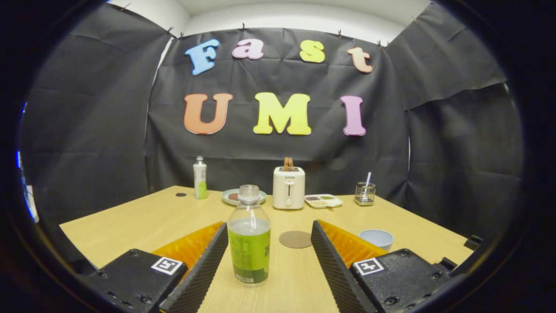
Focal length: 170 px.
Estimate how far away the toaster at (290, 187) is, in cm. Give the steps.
Actual size ≈ 11.6 cm
Endpoints: (273, 187), (304, 187)
Size in pixels = 304 - 273 = 31 px
Depth = focal length × actual size / size in pixels = 170 × 11.6 / 31 = 63.6 cm
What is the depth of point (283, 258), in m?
0.29
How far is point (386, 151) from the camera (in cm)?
90.6
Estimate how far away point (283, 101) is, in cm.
94.1
